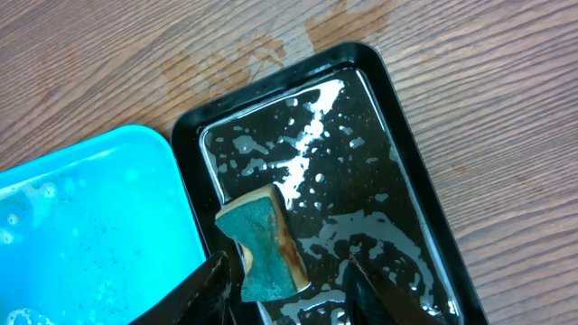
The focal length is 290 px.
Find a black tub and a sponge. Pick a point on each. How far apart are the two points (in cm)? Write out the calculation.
Black tub: at (415, 208), depth ≈ 25.2 cm
Sponge: at (262, 244), depth ≈ 24.9 cm
Offset across the image ≈ 13.6 cm
Depth offset = 25.2 - 24.9 = 0.3 cm
Total distance = √(offset across the image² + depth offset²) = √(13.6² + 0.3²) = 13.6 cm
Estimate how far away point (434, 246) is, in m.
0.25
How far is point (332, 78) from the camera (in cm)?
26.3
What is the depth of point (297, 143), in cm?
27.0
